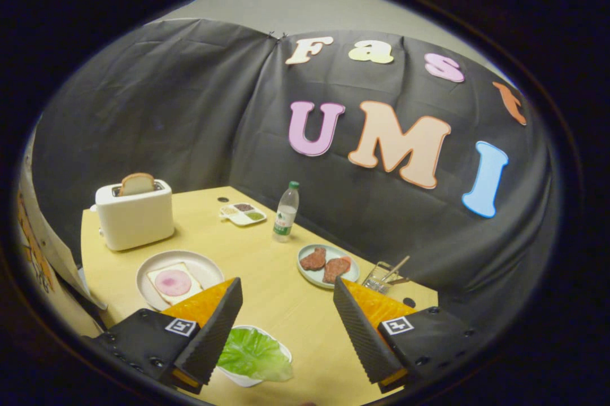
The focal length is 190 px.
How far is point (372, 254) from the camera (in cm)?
69.6
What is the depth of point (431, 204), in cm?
51.6
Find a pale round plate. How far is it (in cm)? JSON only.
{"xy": [201, 267], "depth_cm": 39.8}
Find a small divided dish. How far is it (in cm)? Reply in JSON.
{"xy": [244, 215], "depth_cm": 71.4}
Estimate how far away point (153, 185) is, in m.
0.37
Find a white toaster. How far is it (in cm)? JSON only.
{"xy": [136, 215], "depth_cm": 33.4}
